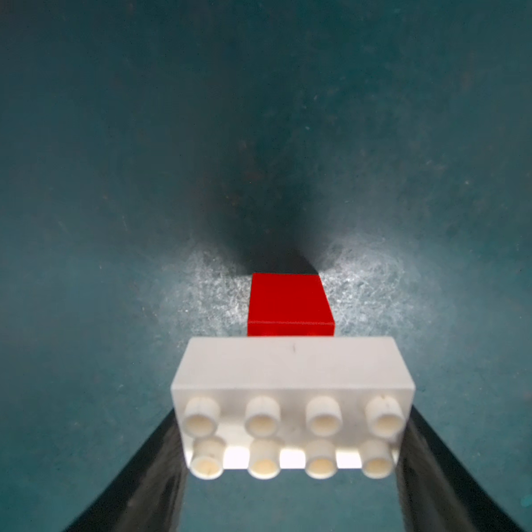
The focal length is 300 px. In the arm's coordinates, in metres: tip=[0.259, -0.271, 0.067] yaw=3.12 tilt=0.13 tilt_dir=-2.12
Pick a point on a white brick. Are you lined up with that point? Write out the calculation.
White brick: at (292, 368)
Where the gripper would land: (289, 428)
Error right in the image ≈ 0.000 m
Error up in the image ≈ 0.028 m
Image right, in the arm's axes = (cos(yaw), sin(yaw)) = (cos(3.12), sin(3.12)) = (-1.000, 0.022)
Image up, in the arm's axes = (-sin(yaw), cos(yaw)) = (-0.022, -1.000)
Move = error right × image right + error up × image up = 0.000 × (-1.000, 0.022) + 0.028 × (-0.022, -1.000) = (-0.001, -0.028) m
New position = tip + move = (0.259, -0.271) + (-0.001, -0.028) = (0.258, -0.299) m
Distance to move = √((-0.001)² + (-0.028)²) = 0.028 m
Lined up (within 0.02 m)? 0.028 ≥ 0.02, so no
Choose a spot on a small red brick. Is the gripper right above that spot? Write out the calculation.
Small red brick: at (288, 303)
Where the gripper would land: (289, 428)
Error right in the image ≈ 0.002 m
Error up in the image ≈ 0.026 m
Image right, in the arm's axes = (cos(yaw), sin(yaw)) = (cos(3.12), sin(3.12)) = (-1.000, 0.022)
Image up, in the arm's axes = (-sin(yaw), cos(yaw)) = (-0.022, -1.000)
Move = error right × image right + error up × image up = 0.002 × (-1.000, 0.022) + 0.026 × (-0.022, -1.000) = (-0.003, -0.026) m
New position = tip + move = (0.259, -0.271) + (-0.003, -0.026) = (0.256, -0.297) m
Distance to move = √((-0.003)² + (-0.026)²) = 0.026 m
Lined up (within 0.02 m)? 0.026 ≥ 0.02, so no
